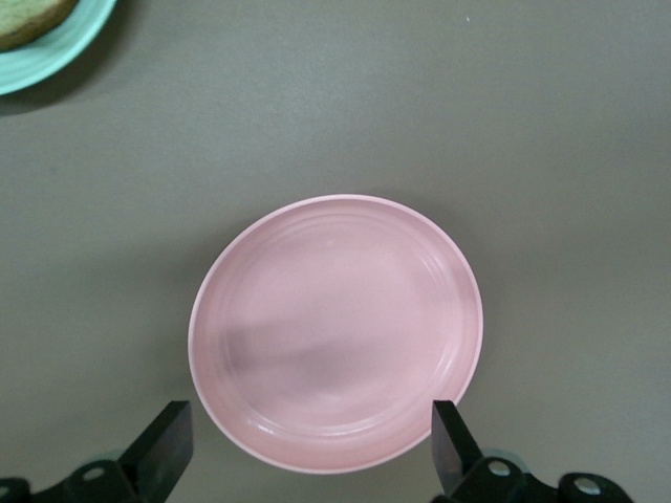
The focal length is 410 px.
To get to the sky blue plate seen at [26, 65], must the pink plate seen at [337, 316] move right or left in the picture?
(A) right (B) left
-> (B)
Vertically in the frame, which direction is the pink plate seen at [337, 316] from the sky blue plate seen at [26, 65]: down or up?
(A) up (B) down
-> (B)
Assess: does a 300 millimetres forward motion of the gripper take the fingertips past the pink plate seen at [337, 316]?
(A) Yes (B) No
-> (A)
